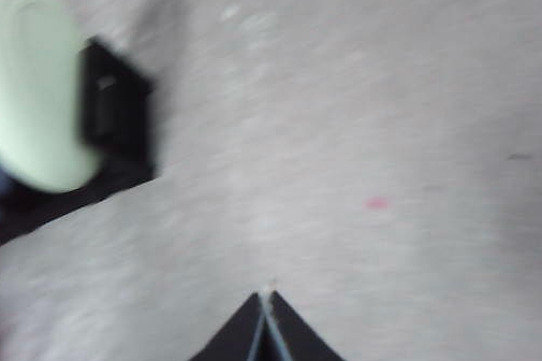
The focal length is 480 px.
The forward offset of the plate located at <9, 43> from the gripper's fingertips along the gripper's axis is 266 mm.
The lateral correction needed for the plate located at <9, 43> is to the left.
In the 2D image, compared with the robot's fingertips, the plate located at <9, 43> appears higher.
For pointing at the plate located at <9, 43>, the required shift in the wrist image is up.
